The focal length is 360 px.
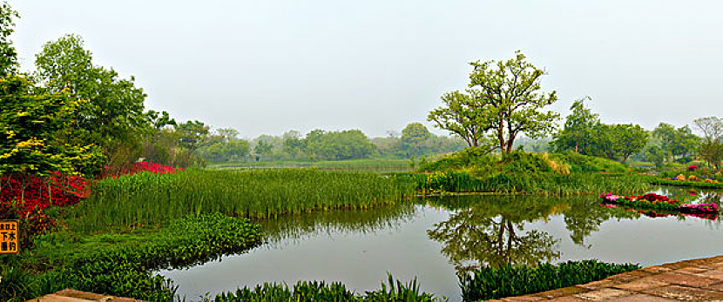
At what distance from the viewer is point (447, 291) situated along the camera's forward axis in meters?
4.04

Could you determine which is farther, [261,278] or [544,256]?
[544,256]

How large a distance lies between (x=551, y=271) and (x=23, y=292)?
5.17m

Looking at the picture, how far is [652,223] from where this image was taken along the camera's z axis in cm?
769

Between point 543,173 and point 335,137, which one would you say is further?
point 335,137

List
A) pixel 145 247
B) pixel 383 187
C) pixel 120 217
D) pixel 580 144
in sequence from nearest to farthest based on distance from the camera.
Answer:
pixel 145 247, pixel 120 217, pixel 383 187, pixel 580 144

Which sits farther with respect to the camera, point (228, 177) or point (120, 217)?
point (228, 177)

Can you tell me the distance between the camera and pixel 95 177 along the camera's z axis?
10.9 m

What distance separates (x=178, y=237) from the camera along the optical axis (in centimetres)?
565

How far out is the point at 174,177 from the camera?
1114 centimetres

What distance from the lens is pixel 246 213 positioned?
26.9ft

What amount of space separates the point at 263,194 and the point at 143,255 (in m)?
3.65

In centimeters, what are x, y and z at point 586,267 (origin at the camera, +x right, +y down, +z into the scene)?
(257, 133, 410)

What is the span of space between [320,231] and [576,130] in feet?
105

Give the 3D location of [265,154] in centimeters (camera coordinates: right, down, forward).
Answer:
(-1696, 62, 6346)

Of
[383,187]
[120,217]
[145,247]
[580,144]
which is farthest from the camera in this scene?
[580,144]

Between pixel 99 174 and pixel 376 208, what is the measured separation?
29.7 ft

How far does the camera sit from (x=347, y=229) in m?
7.36

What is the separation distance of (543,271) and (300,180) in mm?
9044

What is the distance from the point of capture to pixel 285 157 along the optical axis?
212ft

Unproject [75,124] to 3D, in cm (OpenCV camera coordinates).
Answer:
(-965, -88, 1215)

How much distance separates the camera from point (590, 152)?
101ft

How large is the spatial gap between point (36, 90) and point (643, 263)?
41.8ft
